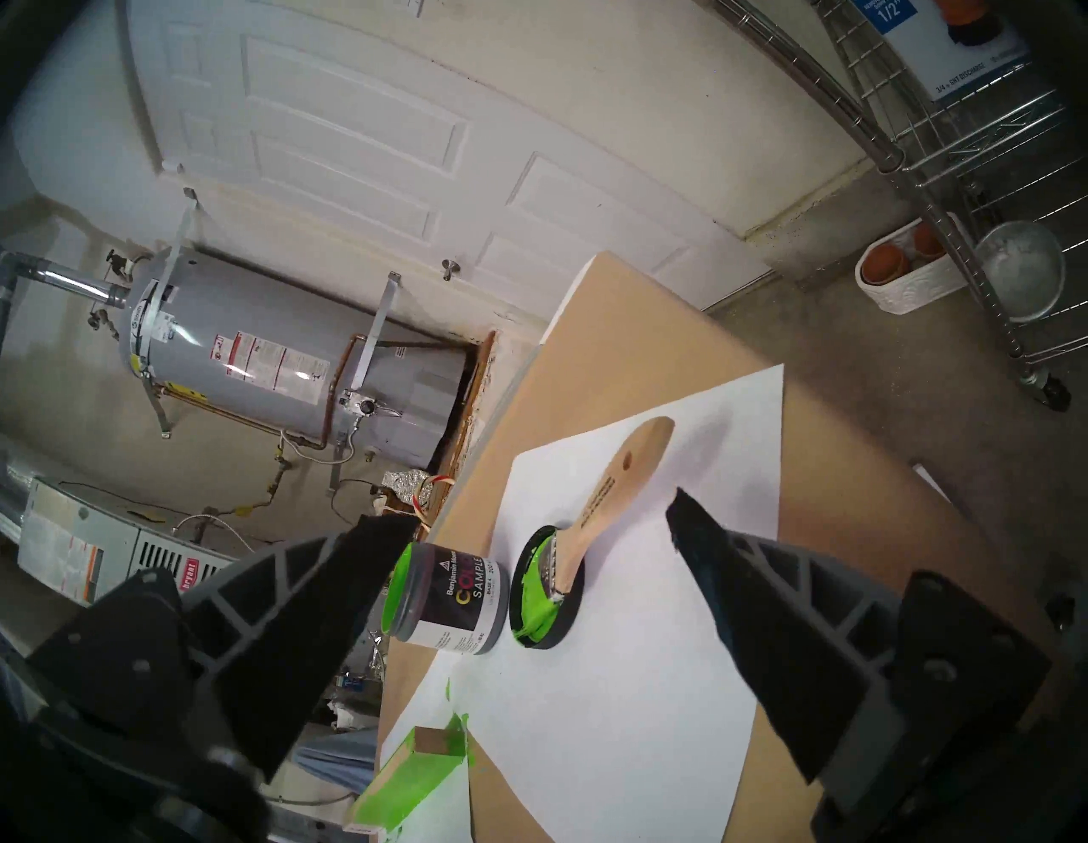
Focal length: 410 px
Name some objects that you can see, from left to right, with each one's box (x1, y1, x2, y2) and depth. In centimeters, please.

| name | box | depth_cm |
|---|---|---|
| gray water heater | [118, 248, 466, 467] | 150.2 |
| white door | [129, 0, 767, 318] | 106.5 |
| green painted wood block | [345, 718, 466, 834] | 25.6 |
| paint sample jar | [382, 543, 509, 654] | 27.3 |
| white paper sheet | [405, 367, 783, 843] | 14.9 |
| wooden handle paintbrush | [539, 416, 674, 603] | 14.8 |
| white plastic planter | [855, 213, 970, 315] | 70.6 |
| terracotta pot | [861, 242, 909, 286] | 79.0 |
| terracotta pot | [913, 221, 945, 263] | 69.7 |

